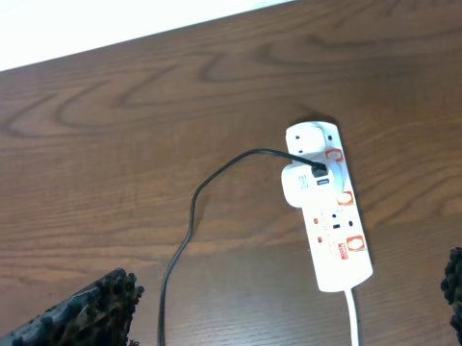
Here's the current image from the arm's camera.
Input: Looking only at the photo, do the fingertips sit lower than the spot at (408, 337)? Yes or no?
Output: No.
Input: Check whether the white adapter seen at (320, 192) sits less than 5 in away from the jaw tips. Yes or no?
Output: No.
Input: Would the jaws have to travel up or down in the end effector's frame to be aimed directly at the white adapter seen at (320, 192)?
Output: Down.
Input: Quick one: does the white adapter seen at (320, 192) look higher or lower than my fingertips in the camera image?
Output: Higher.
